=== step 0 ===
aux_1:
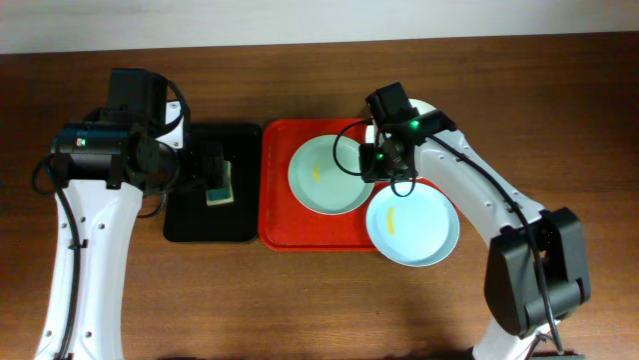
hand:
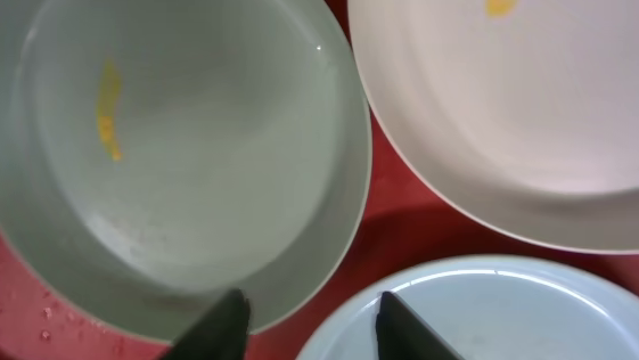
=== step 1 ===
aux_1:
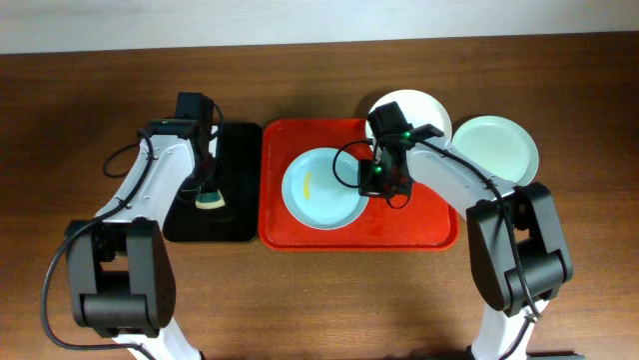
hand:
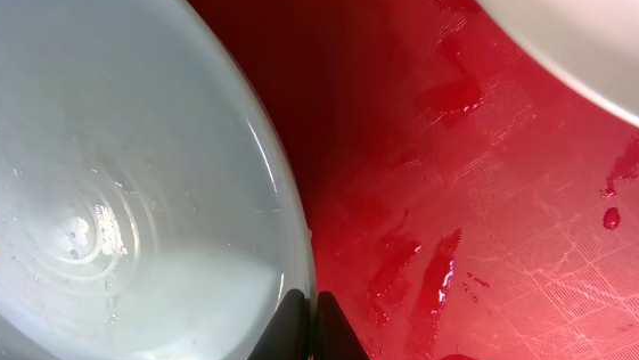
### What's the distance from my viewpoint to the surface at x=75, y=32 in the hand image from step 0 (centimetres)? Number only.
17.1

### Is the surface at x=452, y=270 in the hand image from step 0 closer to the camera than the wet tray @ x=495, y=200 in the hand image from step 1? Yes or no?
no

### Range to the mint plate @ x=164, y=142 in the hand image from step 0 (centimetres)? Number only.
18.0

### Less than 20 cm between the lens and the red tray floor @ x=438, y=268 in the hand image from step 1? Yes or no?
yes

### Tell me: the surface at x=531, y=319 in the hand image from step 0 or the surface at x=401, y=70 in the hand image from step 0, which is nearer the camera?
surface at x=401, y=70 in the hand image from step 0

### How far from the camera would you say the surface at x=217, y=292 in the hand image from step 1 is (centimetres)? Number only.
11.4

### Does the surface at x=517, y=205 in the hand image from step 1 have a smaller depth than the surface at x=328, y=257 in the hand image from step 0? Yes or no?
yes

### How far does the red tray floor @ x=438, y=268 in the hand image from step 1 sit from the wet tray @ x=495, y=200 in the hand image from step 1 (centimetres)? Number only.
2.4

